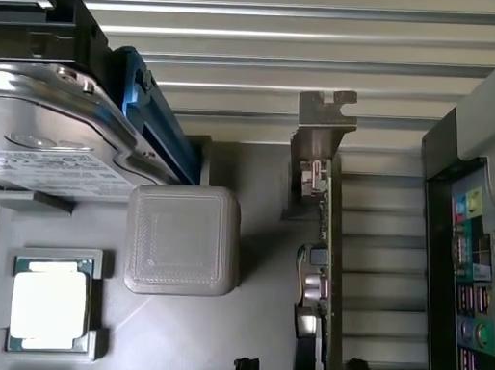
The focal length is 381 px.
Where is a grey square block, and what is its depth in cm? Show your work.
Position in the image: (181, 239)
Edge pixels: (126, 238), (239, 242)
Apparent size = sqrt((239 - 126)^2 + (242 - 238)^2) = 113 px
Actual size ≈ 2.9 cm
Distance = focal length * actual size / apparent size = 381 * 2.9 / 113 = 9.8 cm
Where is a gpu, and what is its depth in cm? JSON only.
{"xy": [328, 233], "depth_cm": 16.2}
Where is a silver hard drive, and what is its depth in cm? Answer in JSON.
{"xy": [42, 137], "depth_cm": 12.8}
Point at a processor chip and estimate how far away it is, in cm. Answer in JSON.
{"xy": [52, 301], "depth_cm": 21.7}
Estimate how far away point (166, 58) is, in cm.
26.0
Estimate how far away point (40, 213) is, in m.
0.23
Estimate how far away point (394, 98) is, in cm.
25.5
